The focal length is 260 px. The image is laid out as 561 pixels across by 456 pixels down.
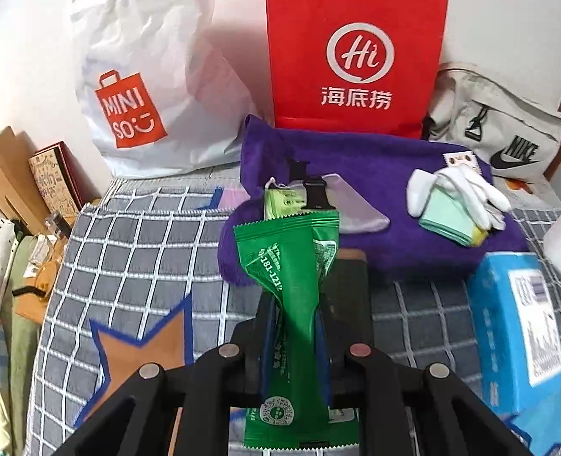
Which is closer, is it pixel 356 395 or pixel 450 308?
pixel 356 395

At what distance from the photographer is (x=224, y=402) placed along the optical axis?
60mm

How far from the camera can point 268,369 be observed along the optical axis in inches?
3.16

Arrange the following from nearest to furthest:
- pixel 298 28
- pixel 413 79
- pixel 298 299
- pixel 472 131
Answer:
pixel 298 299, pixel 298 28, pixel 413 79, pixel 472 131

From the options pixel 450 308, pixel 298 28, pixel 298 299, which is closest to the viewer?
pixel 298 299

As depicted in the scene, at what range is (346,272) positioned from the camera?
0.603ft

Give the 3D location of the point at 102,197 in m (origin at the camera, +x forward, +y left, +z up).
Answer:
(0.332, 0.274, 0.048)

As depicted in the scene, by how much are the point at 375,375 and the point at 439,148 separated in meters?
0.38

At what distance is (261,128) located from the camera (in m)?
0.32

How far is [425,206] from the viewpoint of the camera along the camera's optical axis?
0.28m

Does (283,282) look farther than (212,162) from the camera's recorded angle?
No

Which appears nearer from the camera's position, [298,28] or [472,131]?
[298,28]

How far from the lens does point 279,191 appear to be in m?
0.28

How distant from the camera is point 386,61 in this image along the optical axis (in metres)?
0.26

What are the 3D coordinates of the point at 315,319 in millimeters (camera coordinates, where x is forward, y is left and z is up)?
(104, -14, -38)

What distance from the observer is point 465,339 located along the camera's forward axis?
0.633 feet

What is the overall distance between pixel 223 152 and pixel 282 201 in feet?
0.40

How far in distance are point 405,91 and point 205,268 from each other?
1.102 feet

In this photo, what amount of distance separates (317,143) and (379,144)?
0.09m

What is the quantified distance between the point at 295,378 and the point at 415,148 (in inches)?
14.14

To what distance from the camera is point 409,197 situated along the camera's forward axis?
10.77 inches

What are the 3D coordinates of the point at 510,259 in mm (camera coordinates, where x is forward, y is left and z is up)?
(179, -224, -29)

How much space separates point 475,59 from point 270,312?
0.55m
